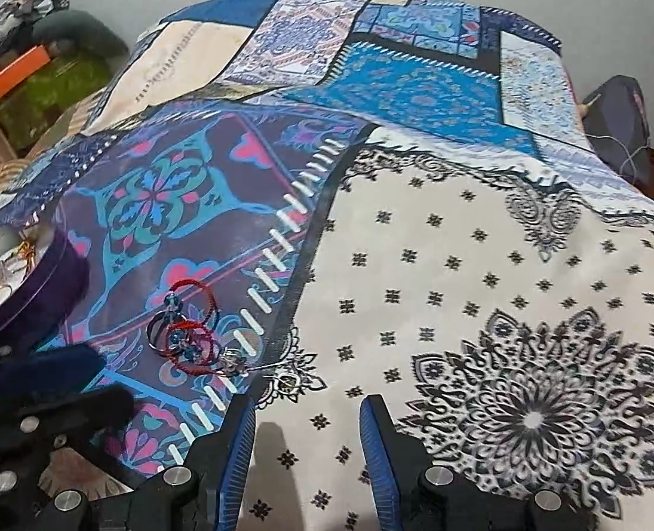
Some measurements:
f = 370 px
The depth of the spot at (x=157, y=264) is 18.0 centimetres.
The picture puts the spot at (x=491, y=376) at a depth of 12.6 centimetres.
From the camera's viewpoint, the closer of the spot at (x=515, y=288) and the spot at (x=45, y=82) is the spot at (x=515, y=288).
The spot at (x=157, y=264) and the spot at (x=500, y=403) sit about 17.3 centimetres from each other.
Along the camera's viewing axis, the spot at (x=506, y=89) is 42.8 centimetres out.
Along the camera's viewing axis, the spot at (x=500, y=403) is 11.5 centimetres out.
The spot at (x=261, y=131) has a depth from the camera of 22.9 centimetres.
